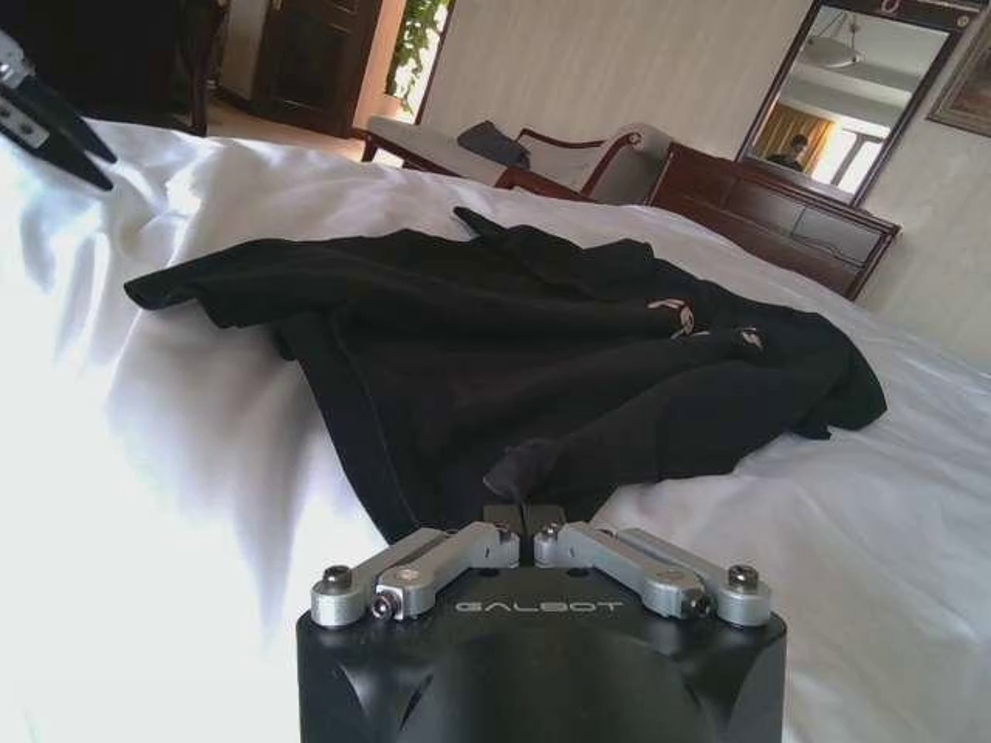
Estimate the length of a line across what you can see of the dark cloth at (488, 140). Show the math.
True size: about 46.2 cm
Endpoints: (466, 130), (528, 158)
Size in the image = sqrt((528 - 466)^2 + (158 - 130)^2) = 68 px
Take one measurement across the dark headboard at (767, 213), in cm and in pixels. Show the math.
True size: about 112.4 cm
Endpoints: (665, 168), (877, 263)
Size in the image = sqrt((877 - 665)^2 + (263 - 168)^2) = 232 px
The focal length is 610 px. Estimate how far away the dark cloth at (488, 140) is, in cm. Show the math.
Distance from the camera = focal length * true size / size in the image = 610 * 46.2 / 68 = 414.4 cm
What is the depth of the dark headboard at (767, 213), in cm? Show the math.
Distance from the camera = focal length * true size / size in the image = 610 * 112.4 / 232 = 295.5 cm
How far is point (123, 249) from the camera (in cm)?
36.4
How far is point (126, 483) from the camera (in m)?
0.243
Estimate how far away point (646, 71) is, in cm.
367.4
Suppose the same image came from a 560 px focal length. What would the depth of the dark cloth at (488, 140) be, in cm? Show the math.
Distance from the camera = focal length * true size / size in the image = 560 * 46.2 / 68 = 380.5 cm
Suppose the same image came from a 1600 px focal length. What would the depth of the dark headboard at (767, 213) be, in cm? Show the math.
Distance from the camera = focal length * true size / size in the image = 1600 * 112.4 / 232 = 775.2 cm
